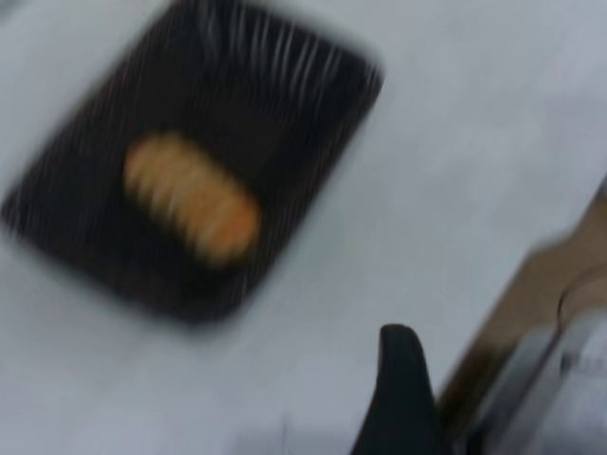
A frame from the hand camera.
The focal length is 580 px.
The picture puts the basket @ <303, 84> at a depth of fifty-six centimetres.
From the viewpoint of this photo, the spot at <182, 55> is fifty-five centimetres away.
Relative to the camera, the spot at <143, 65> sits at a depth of fifty-one centimetres.
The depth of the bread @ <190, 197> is fifty centimetres.
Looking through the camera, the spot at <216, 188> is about fifty centimetres away.
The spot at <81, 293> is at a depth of fifty-one centimetres.
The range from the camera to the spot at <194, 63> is fifty-seven centimetres.
